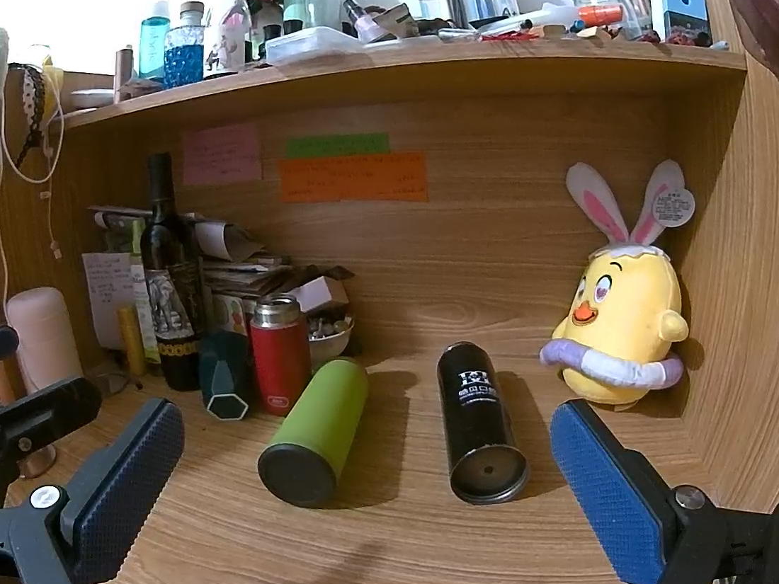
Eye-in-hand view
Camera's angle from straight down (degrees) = 73
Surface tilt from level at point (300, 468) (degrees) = 87
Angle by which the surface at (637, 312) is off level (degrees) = 61
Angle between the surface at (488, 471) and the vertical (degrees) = 2
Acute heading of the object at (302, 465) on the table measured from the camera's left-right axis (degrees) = 84
